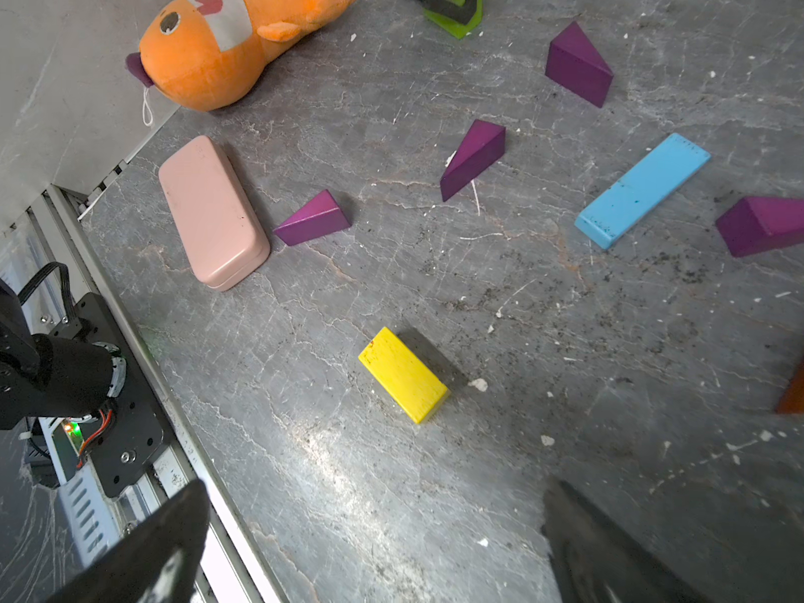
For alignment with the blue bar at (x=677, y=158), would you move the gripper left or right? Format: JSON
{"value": "right"}

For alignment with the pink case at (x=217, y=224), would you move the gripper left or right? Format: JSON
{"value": "left"}

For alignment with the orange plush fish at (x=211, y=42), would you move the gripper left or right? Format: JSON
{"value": "left"}

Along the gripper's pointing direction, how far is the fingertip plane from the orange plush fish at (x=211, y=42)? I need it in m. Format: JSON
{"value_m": 0.335}

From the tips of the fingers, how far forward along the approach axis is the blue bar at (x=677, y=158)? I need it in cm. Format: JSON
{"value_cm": 19.0}

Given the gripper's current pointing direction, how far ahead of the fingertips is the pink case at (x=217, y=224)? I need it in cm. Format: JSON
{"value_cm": 24.6}

